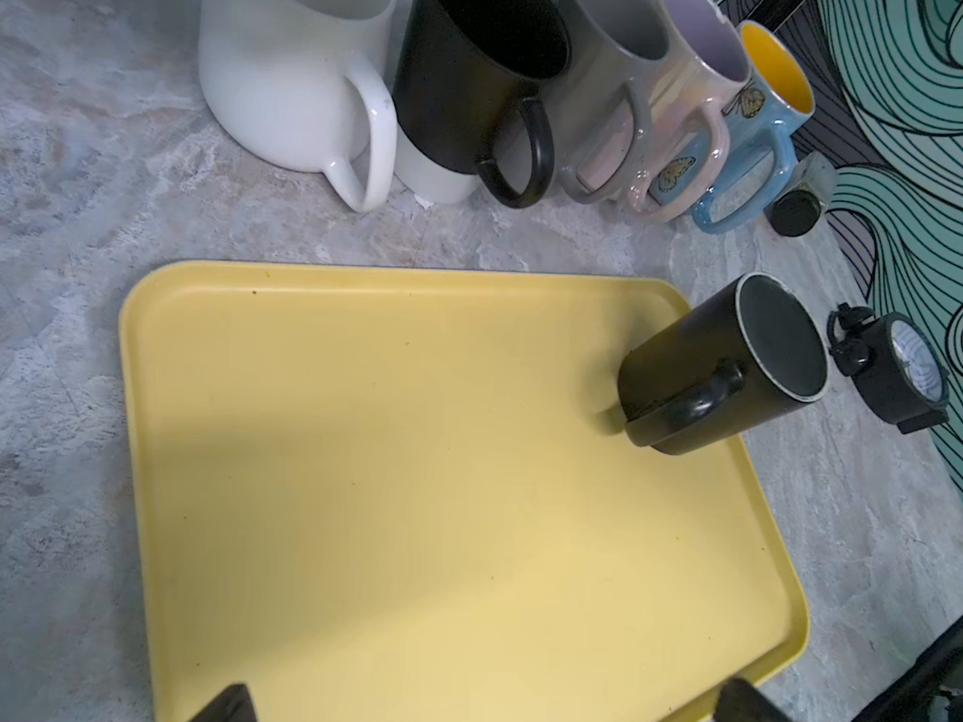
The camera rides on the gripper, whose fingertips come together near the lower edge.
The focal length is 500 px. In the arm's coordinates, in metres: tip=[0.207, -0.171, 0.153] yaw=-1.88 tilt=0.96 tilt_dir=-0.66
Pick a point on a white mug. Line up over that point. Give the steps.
White mug: at (297, 19)
Where the gripper would land: (329, 678)
Gap right in the image ≈ -0.057 m
Gap up in the image ≈ 0.250 m
Image right, in the arm's axes = (cos(yaw), sin(yaw)) = (cos(-1.88), sin(-1.88)) = (-0.304, -0.953)
Image up, in the arm's axes = (-sin(yaw), cos(yaw)) = (0.953, -0.304)
Move = gap right × image right + gap up × image up = -0.057 × (-0.304, -0.953) + 0.250 × (0.953, -0.304) = (0.256, -0.022) m
New position = tip + move = (0.207, -0.171) + (0.256, -0.022) = (0.463, -0.193) m
Length of the move = √(0.256² + (-0.022)²) = 0.257 m
Lined up already (within 0.02 m)? 0.257 ≥ 0.02, so no
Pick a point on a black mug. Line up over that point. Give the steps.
Black mug: at (735, 367)
Where the gripper would land: (329, 678)
Gap right in the image ≈ 0.187 m
Gap up in the image ≈ 0.141 m
Image right, in the arm's axes = (cos(yaw), sin(yaw)) = (cos(-1.88), sin(-1.88)) = (-0.304, -0.953)
Image up, in the arm's axes = (-sin(yaw), cos(yaw)) = (0.953, -0.304)
Move = gap right × image right + gap up × image up = 0.187 × (-0.304, -0.953) + 0.141 × (0.953, -0.304) = (0.078, -0.221) m
New position = tip + move = (0.207, -0.171) + (0.078, -0.221) = (0.285, -0.392) m
Length of the move = √(0.078² + (-0.221)²) = 0.234 m
Lined up already (within 0.02 m)? 0.234 ≥ 0.02, so no
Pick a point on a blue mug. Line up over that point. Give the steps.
Blue mug: at (770, 109)
Where the gripper would land: (329, 678)
Gap right in the image ≈ 0.258 m
Gap up in the image ≈ 0.347 m
Image right, in the arm's axes = (cos(yaw), sin(yaw)) = (cos(-1.88), sin(-1.88)) = (-0.304, -0.953)
Image up, in the arm's axes = (-sin(yaw), cos(yaw)) = (0.953, -0.304)
Move = gap right × image right + gap up × image up = 0.258 × (-0.304, -0.953) + 0.347 × (0.953, -0.304) = (0.252, -0.351) m
New position = tip + move = (0.207, -0.171) + (0.252, -0.351) = (0.459, -0.522) m
Length of the move = √(0.252² + (-0.351)²) = 0.432 m
Lined up already (within 0.02 m)? 0.432 ≥ 0.02, so no
